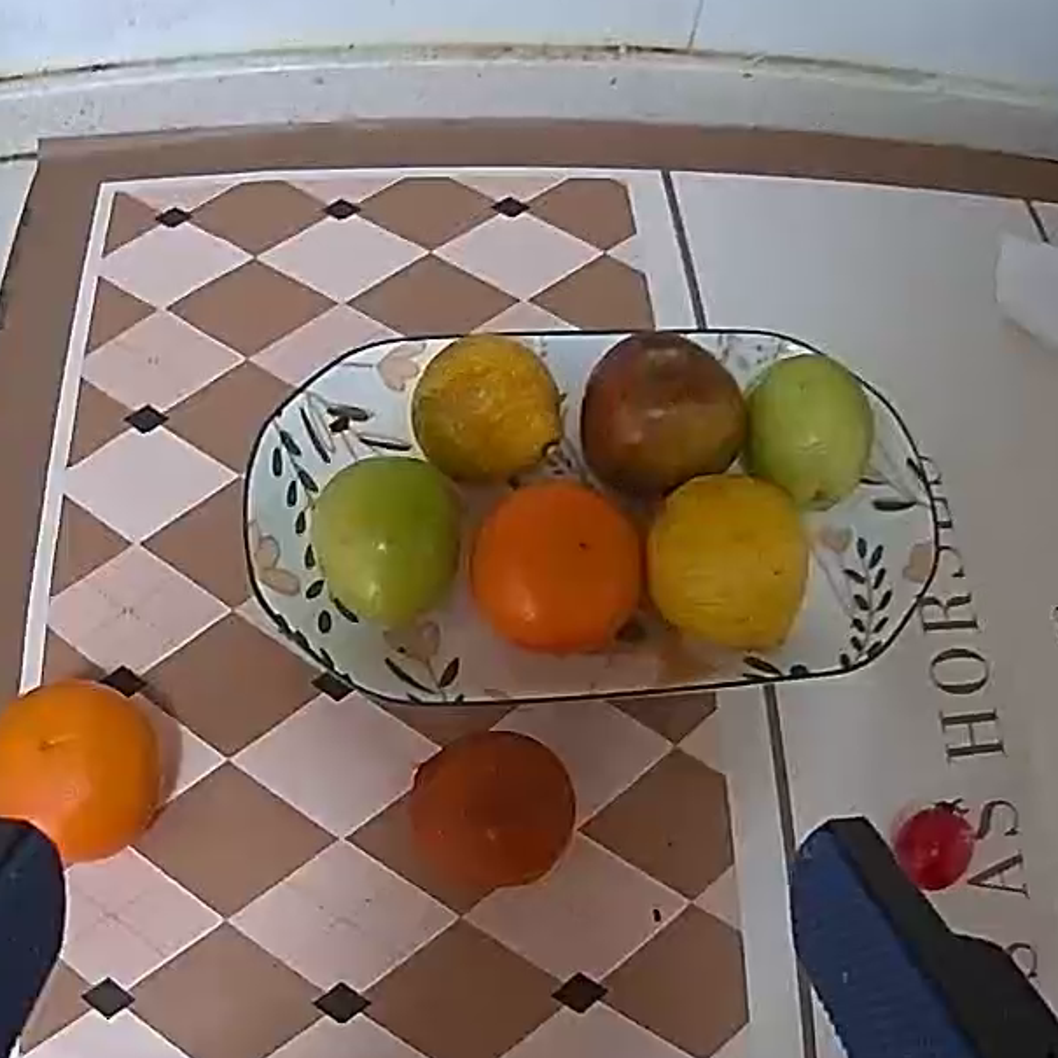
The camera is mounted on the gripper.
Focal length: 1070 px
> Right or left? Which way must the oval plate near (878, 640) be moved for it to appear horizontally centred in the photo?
left
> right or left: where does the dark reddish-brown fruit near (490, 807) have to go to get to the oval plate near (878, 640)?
right
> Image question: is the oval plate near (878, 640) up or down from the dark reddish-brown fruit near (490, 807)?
up
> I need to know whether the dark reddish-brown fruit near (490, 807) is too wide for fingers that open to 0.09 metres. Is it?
No
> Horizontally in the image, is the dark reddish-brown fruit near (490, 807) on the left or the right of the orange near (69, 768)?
right
